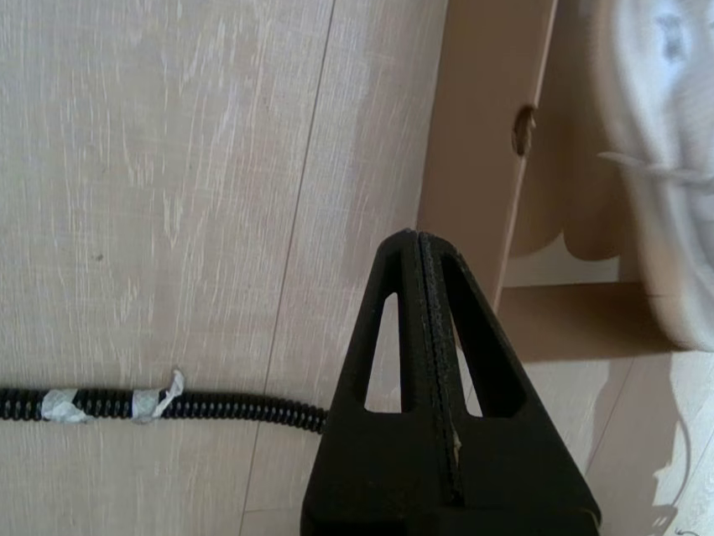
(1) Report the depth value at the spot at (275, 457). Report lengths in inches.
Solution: 18.3 inches
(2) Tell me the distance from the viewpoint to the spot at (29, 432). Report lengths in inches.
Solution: 15.2 inches
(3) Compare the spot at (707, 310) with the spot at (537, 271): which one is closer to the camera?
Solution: the spot at (707, 310)
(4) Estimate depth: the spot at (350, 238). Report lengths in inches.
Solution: 16.3 inches
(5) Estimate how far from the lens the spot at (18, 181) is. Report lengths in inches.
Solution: 13.0 inches
